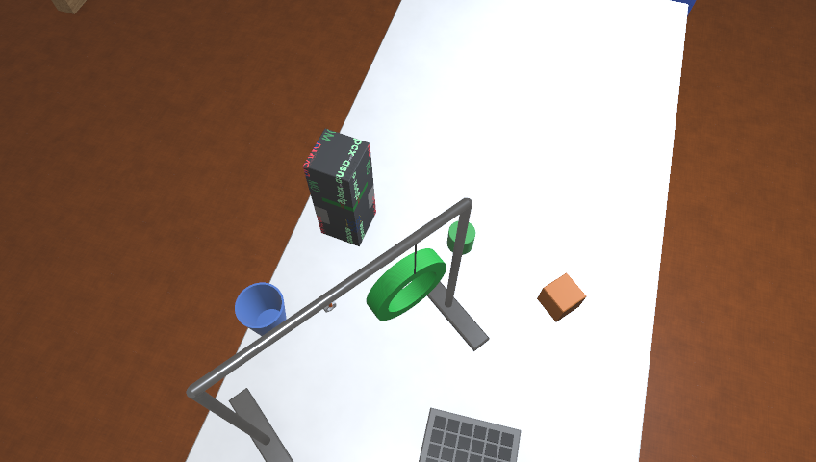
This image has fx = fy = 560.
When you look at this picture and think about how far things are from the camera, which would you say is nearer, the block seen at column 561, row 296 or the point at column 209, row 200?
the block seen at column 561, row 296

For the point at column 14, row 38 and the point at column 451, row 249, which is farther from the camera?
the point at column 14, row 38

Check if the cup seen at column 261, row 307 is closer to camera than the point at column 802, row 100. Return a boolean.
true

Compare the box seen at column 342, row 186 with the point at column 120, row 263: which one is closer to the camera?
the box seen at column 342, row 186

What is the distance between the camera and the point at column 269, row 260 (feet)?
roughly 5.9 ft

How far are the point at column 14, row 38 and the cup seen at column 261, row 307 from each other (feet)?
roughly 7.1 ft

